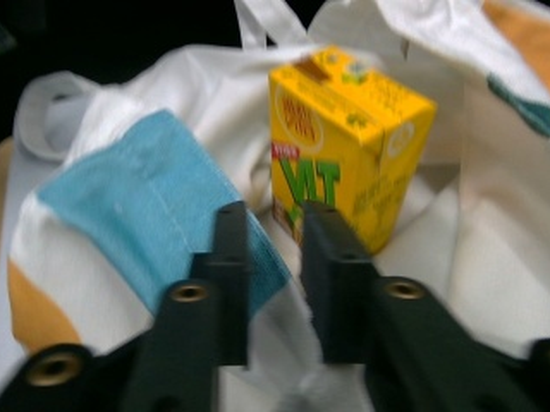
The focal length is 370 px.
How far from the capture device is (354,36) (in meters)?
0.241

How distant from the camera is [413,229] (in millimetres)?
219

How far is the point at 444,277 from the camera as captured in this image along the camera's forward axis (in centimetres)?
19.7

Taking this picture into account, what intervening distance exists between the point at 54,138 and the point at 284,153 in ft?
0.746

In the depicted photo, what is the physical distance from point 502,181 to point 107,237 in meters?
0.190

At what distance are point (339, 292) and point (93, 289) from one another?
11.7 centimetres

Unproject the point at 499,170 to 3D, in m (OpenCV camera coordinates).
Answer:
(0.112, -0.018, 0.197)

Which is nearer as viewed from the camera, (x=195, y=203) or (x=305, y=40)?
(x=195, y=203)

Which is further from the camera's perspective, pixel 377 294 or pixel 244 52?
pixel 244 52

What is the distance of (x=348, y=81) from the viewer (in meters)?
0.163

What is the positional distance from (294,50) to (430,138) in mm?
101

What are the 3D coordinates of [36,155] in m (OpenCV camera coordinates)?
(-0.190, -0.040, 0.281)

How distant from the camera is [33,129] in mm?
289

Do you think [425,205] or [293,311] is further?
[425,205]

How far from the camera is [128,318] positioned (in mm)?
144

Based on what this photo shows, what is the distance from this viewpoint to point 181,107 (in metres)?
0.230

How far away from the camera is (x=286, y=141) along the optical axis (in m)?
0.189

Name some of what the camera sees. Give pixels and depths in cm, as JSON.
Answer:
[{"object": "carton", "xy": [348, 136], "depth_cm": 14.5}]
